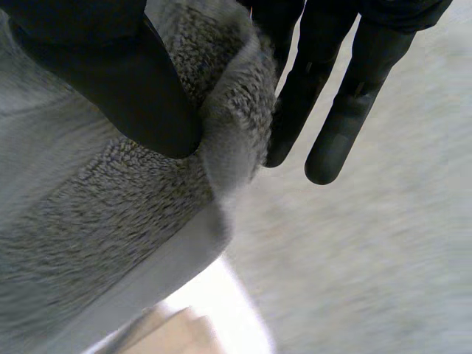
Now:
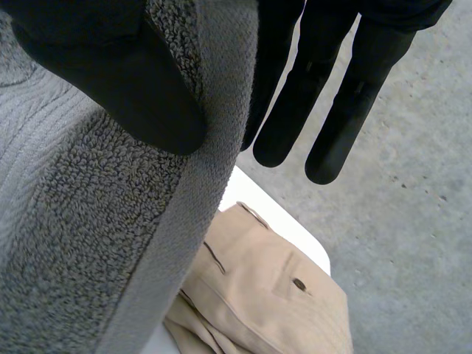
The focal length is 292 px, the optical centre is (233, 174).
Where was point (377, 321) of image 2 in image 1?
out of view
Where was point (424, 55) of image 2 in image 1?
[400, 200]
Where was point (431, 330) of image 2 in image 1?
out of view
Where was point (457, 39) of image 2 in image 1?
[431, 196]
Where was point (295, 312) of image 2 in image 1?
out of view
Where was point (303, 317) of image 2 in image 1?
out of view
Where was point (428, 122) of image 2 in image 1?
[390, 262]
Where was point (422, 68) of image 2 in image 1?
[395, 210]
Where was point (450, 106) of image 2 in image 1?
[413, 254]
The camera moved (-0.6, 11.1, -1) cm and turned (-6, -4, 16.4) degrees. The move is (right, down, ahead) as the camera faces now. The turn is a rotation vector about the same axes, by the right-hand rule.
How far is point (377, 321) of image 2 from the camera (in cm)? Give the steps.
Same point in image 1: out of view, so can't triangulate
Depth ≈ 67.0 cm
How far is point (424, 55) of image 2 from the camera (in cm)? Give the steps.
Same point in image 1: (400, 200)
Lens distortion: small
Corrected for the turn = (400, 200) rotated by (6, 4, -16.4) degrees = (425, 117)
Disparity in y = 117 - 55 = 62 px
Pixels from centre = 117 - 174 = -57 px
Depth = (focal length * move down - pixels from centre * move ahead) / disparity = (292 * 11.1 - (-57) * (-1)) / 62 = (3241.2 - 57) / 62 = 3184.2 / 62 = 51.4 cm
